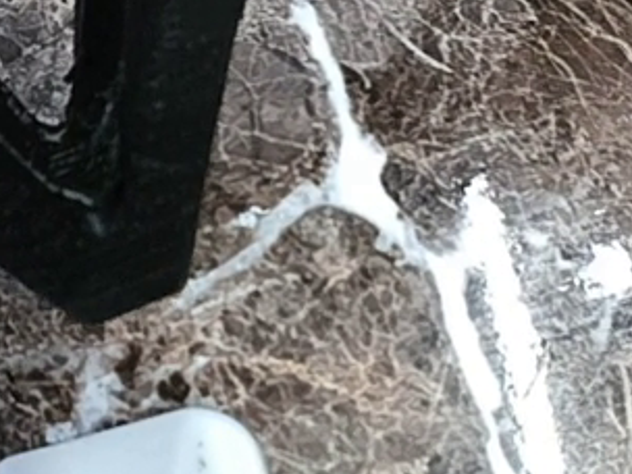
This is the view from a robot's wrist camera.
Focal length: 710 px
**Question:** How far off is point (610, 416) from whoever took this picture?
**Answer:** approx. 13 centimetres

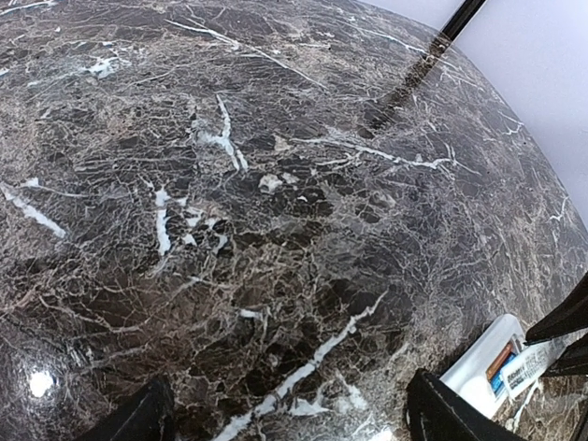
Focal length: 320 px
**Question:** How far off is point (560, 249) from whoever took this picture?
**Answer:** approx. 33 centimetres

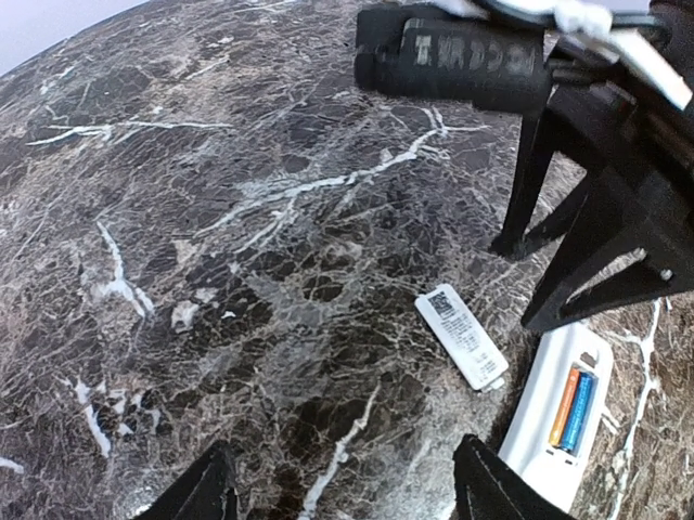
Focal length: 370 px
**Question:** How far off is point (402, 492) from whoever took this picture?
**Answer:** approx. 14 centimetres

